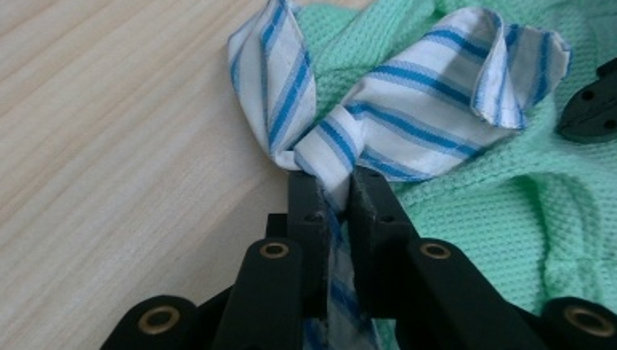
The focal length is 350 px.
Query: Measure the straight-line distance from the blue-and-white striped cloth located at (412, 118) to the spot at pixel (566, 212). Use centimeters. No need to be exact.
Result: distance from the blue-and-white striped cloth located at (412, 118) to the spot at pixel (566, 212) is roughly 7 centimetres
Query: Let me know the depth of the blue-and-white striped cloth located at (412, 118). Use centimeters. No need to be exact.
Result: The blue-and-white striped cloth located at (412, 118) lies at roughly 10 centimetres from the camera.
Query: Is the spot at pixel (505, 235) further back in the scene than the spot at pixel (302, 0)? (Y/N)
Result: N
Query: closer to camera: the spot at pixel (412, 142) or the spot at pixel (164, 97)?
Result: Comparing how far the spot at pixel (412, 142) and the spot at pixel (164, 97) are from the camera, the nearer is the spot at pixel (412, 142).
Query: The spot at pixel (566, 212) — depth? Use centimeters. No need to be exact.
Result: The z-distance from the camera to the spot at pixel (566, 212) is 12 centimetres.
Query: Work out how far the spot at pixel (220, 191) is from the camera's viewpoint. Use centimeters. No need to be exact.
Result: The spot at pixel (220, 191) sits 12 centimetres from the camera.
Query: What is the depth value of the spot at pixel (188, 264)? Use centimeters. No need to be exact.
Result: Seen from the camera, the spot at pixel (188, 264) lies at a depth of 11 centimetres.
